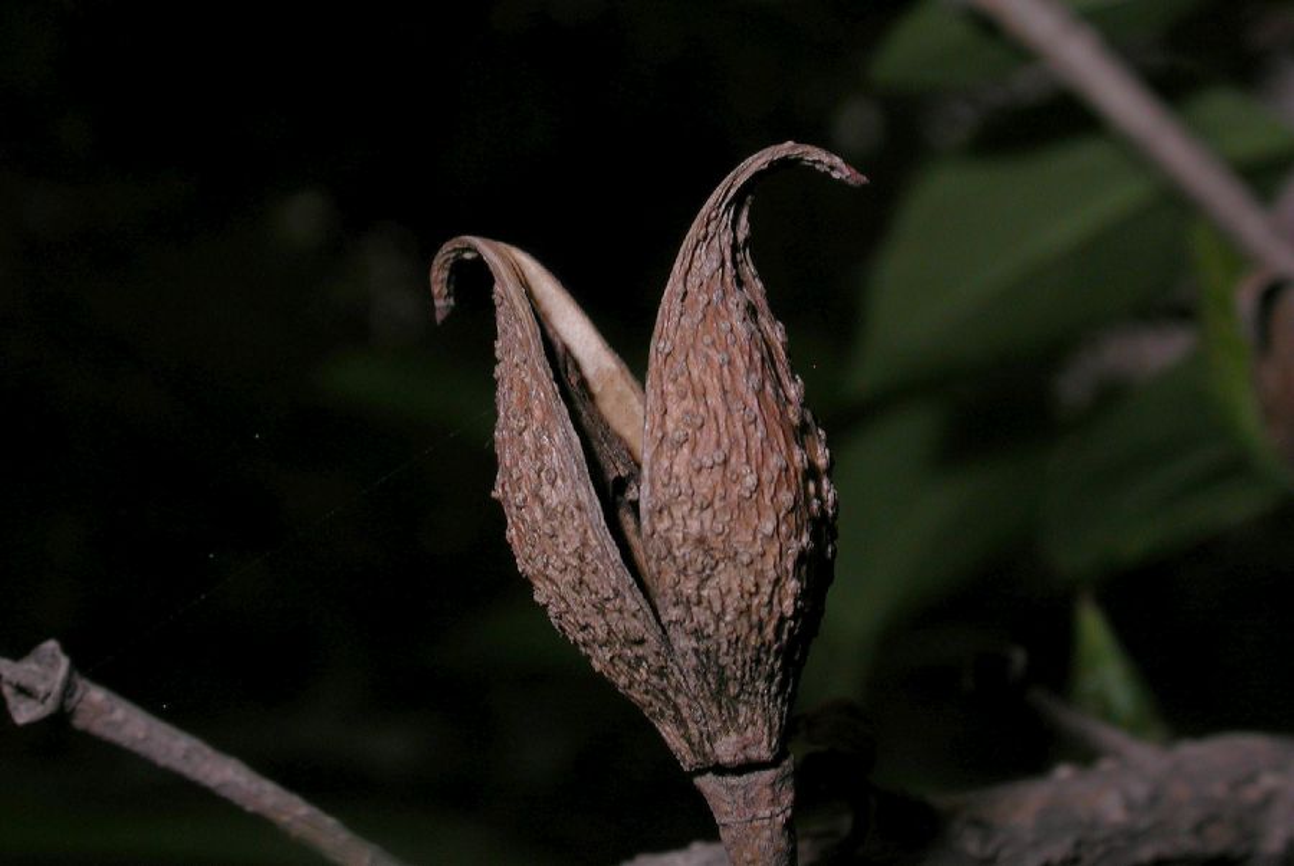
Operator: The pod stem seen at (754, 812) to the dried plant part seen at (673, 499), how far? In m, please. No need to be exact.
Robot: 0.01
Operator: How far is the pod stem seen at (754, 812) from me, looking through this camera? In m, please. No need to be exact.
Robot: 0.07
